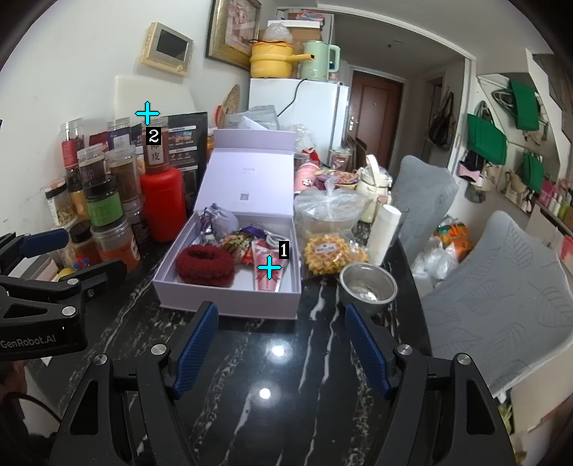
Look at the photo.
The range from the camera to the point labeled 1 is 37.4 cm.
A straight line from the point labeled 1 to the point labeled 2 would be 56.8 cm long.
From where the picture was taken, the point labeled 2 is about 47.0 cm away.
